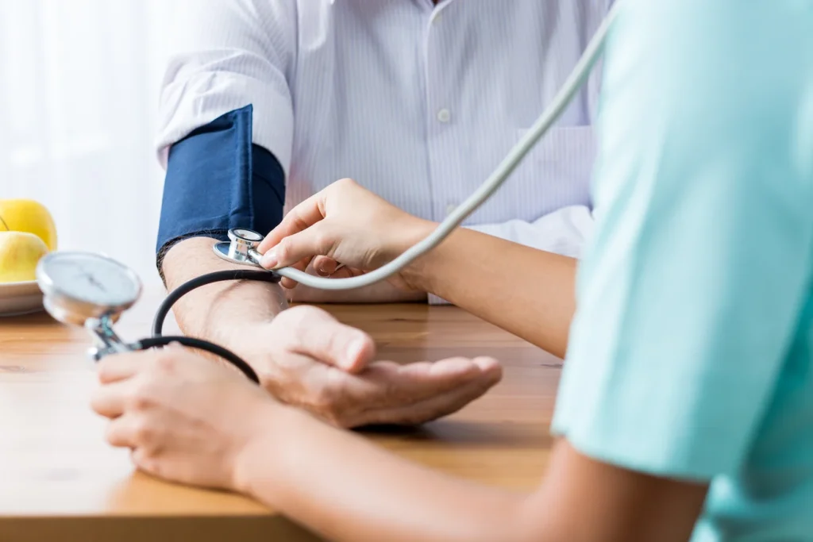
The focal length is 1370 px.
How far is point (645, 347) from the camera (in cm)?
71.6
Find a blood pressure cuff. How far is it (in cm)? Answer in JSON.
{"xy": [219, 183], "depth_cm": 132.3}
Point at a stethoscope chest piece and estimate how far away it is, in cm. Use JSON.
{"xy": [240, 247], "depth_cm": 118.4}
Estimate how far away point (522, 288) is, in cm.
107.8
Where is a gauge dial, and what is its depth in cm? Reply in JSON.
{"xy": [90, 278], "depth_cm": 90.7}
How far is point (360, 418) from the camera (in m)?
0.926
